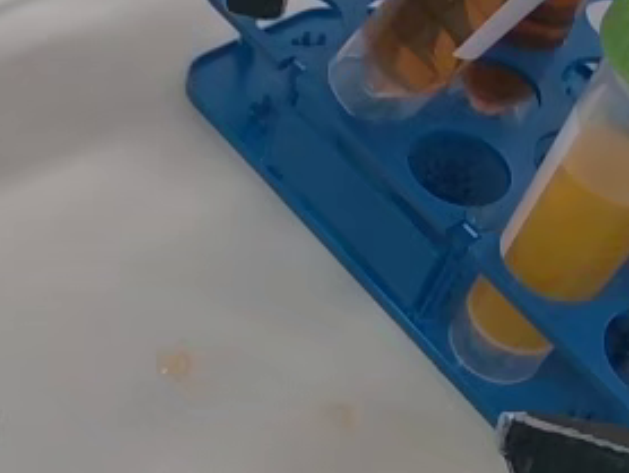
What distance is the surface at column 458, row 311 from the camera at, in cm? Use a full sentence. -> The surface at column 458, row 311 is at a depth of 25.2 centimeters.
What depth would a depth sensor at the camera report for the surface at column 474, row 331, in cm? Use a full sentence. -> The surface at column 474, row 331 is at a depth of 24.7 centimeters.
Which lies at the greater depth: the surface at column 453, row 426 or the surface at column 593, row 139? Use a full sentence. -> Of the pair the surface at column 453, row 426 and the surface at column 593, row 139, the one farther out is the surface at column 453, row 426.
The surface at column 378, row 234 — depth, in cm? Use a full sentence. -> The distance from the camera to the surface at column 378, row 234 is 26.0 centimeters.
Would you say the surface at column 311, row 363 sits under 10 centimeters away from the camera? Write 1 for yes and 0 for no. -> 0
What is the true 3D distance from the surface at column 474, row 331 to the surface at column 453, row 426, in cm? Use a full sentence. -> As the crow flies, the surface at column 474, row 331 to the surface at column 453, row 426 is 3.2 centimeters.
